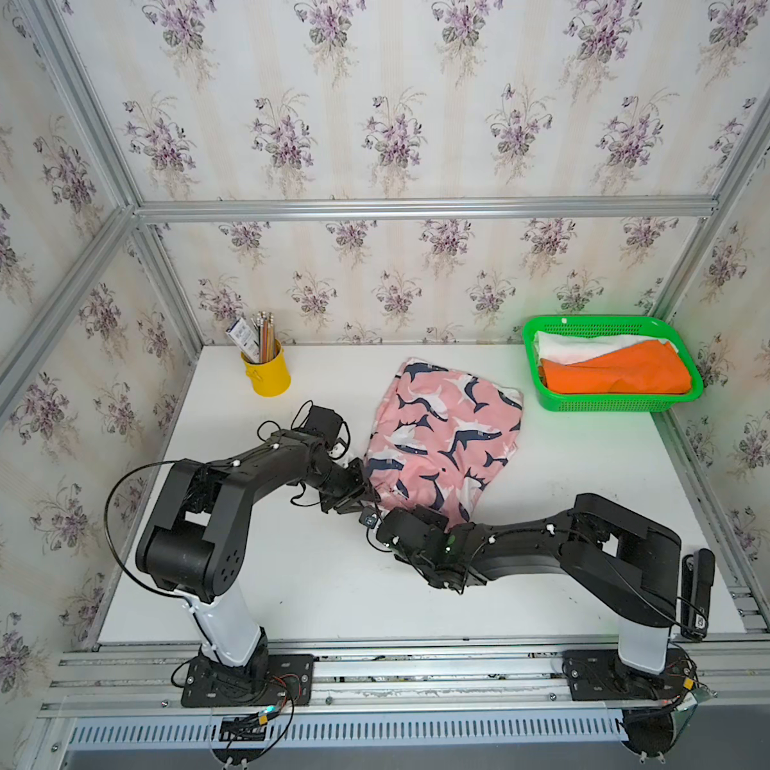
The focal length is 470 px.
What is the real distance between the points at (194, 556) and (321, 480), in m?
0.328
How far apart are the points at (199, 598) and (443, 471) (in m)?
0.570
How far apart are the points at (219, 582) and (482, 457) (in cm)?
62.6
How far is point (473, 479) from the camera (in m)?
0.953
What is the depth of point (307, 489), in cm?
78.3
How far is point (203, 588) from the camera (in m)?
0.475
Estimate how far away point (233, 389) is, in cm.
113.5
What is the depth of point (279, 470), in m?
0.617
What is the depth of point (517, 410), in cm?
105.9
